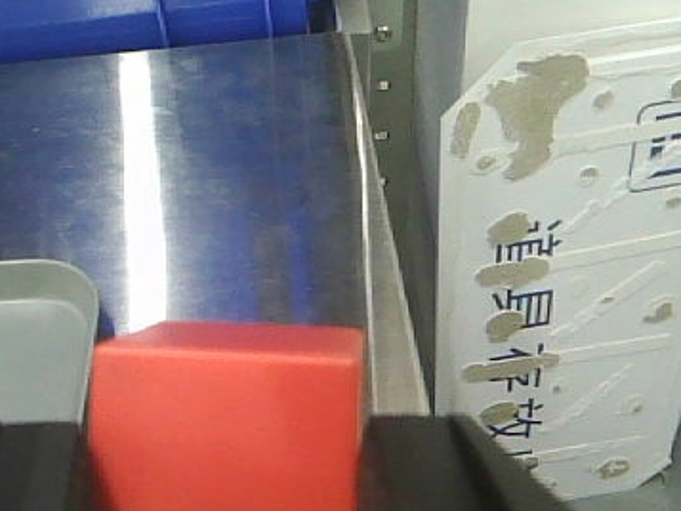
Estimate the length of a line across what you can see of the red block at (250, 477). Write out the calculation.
Real size ≈ 3.0 cm
Opposite edges: (96, 472), (355, 482)
Apparent size = √((355 - 96)² + (482 - 472)²) = 259 px
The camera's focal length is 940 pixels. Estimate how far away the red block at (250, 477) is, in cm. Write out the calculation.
Distance = focal length · real size / apparent size = 940 · 3.0 / 259 = 10.9 cm
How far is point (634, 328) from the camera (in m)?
1.056
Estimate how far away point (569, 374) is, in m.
1.093
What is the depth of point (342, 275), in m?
0.419
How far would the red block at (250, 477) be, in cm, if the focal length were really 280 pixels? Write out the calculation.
Distance = focal length · real size / apparent size = 280 · 3.0 / 259 = 3.2 cm
